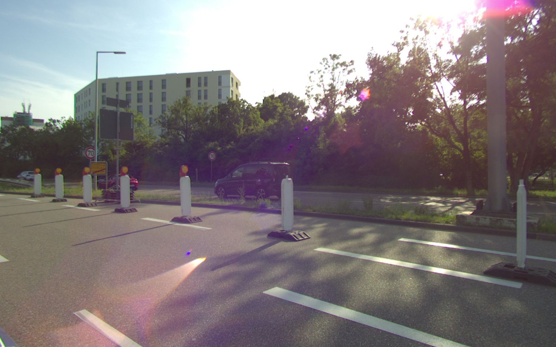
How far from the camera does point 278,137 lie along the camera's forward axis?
29.8 m

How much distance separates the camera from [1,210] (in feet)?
41.4

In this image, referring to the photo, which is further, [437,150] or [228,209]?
[437,150]

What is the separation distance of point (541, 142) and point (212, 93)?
65853mm

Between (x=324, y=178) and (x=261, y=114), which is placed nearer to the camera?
(x=324, y=178)

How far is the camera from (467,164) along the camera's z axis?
26.0m

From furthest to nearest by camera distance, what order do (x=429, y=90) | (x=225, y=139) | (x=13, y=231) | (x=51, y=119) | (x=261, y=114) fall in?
(x=51, y=119) > (x=261, y=114) > (x=225, y=139) > (x=429, y=90) > (x=13, y=231)

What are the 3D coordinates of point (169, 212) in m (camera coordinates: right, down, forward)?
(-3.62, 1.25, 11.50)

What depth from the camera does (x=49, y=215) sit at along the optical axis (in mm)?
11186

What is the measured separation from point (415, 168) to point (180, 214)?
20.1 meters

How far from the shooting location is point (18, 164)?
6503 cm

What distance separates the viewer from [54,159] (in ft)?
189

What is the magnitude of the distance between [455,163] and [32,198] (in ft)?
91.6

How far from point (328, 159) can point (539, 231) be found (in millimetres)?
24344

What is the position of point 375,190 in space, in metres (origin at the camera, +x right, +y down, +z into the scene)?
(6.26, 1.04, 22.50)

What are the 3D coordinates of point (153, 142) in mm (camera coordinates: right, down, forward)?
(-15667, -3791, 43043)

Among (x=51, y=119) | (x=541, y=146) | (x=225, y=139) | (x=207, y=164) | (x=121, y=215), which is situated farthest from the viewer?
(x=51, y=119)

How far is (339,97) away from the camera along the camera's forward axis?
3785 centimetres

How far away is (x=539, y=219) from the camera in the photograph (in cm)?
730

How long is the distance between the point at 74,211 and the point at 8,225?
9.65 feet

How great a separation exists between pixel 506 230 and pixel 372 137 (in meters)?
20.7

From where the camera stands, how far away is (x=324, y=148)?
2855 cm

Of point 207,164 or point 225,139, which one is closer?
point 207,164
